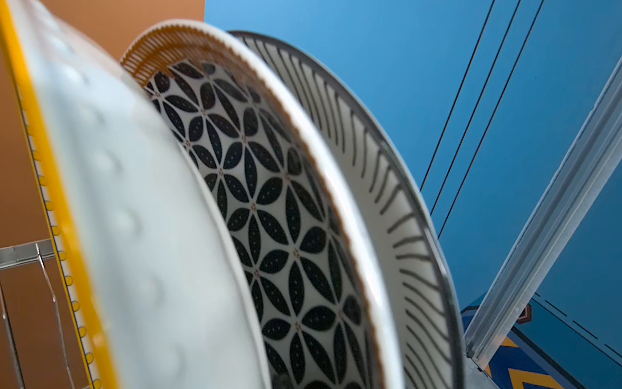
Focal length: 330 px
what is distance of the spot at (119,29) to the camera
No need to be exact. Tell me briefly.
Looking through the camera, the spot at (119,29) is about 26 cm away.

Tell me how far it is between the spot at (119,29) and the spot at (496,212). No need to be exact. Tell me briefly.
Measured in 3D, the distance from the spot at (119,29) to the spot at (496,212) is 59 cm.

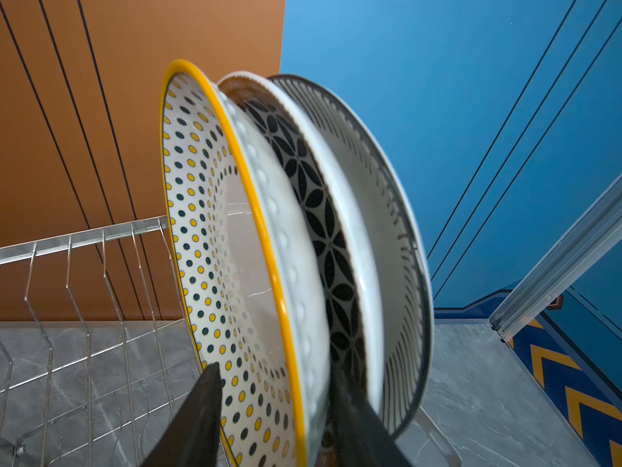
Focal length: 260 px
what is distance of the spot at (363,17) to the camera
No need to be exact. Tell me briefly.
Looking through the camera, the spot at (363,17) is about 29 cm away.

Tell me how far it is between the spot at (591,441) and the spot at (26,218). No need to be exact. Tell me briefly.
Measured in 3D, the distance from the spot at (591,441) to the spot at (26,218) is 103 cm.

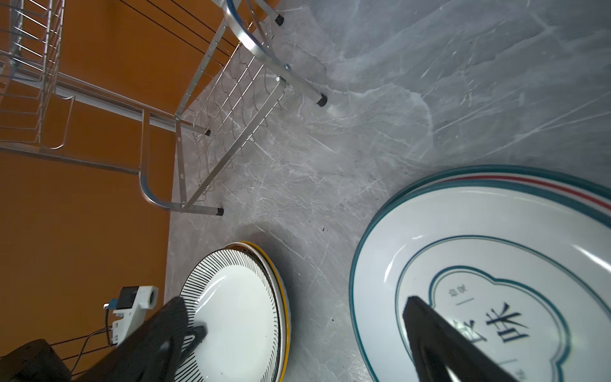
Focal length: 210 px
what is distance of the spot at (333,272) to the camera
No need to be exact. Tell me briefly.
Looking through the camera, the spot at (333,272) is about 27 cm away.

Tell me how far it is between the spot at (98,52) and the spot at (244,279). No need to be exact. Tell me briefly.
Measured in 3D, the distance from the spot at (98,52) to the spot at (244,279) is 66 cm.

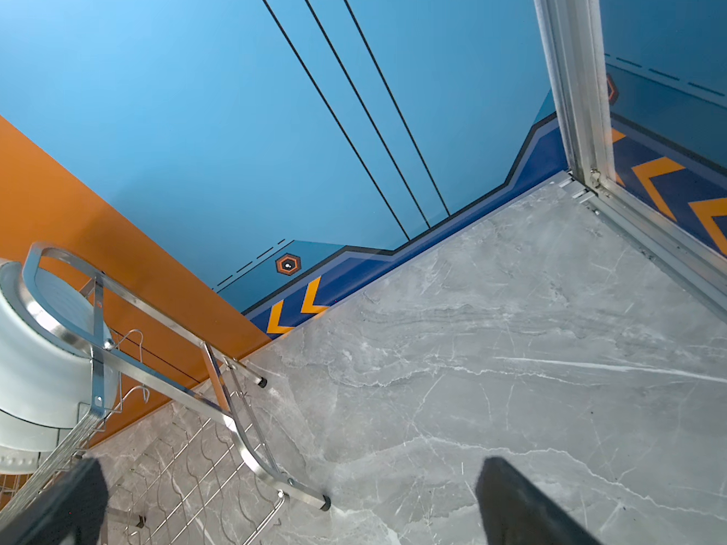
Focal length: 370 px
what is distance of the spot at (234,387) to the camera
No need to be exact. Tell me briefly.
Looking through the camera, the spot at (234,387) is about 67 cm away.

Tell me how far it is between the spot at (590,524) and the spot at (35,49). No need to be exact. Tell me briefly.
Measured in 3D, the distance from the spot at (590,524) to the spot at (35,49) is 70 cm.

